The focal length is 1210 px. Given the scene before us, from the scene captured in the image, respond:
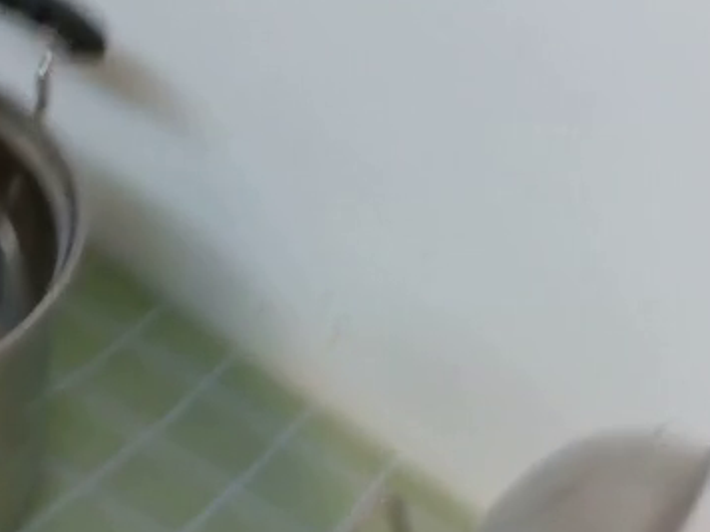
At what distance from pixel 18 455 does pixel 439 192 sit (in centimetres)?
19.5

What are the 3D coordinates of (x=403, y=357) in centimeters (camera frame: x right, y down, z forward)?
(2.2, 4.2, 55.1)

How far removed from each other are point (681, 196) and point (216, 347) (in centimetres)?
27.4

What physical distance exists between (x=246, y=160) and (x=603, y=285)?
0.589 ft

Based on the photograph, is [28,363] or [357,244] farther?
[357,244]

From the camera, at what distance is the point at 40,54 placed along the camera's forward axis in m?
0.618

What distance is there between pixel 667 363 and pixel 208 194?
23.5 centimetres

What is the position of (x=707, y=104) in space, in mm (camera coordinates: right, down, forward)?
(118, -54, 412)

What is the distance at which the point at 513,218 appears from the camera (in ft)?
1.578

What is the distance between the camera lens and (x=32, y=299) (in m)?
0.508

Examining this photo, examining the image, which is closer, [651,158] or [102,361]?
[651,158]

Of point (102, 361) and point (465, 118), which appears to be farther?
point (102, 361)

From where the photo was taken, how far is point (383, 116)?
0.497 meters

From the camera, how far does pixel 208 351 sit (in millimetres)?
618

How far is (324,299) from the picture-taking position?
56.5cm

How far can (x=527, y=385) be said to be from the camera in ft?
1.683

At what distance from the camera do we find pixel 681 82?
41.4 cm

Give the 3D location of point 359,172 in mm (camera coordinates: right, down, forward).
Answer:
(2, -40, 518)

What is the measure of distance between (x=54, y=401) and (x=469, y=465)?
0.198 meters

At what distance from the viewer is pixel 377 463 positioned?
0.579 metres

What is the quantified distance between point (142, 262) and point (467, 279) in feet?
0.654
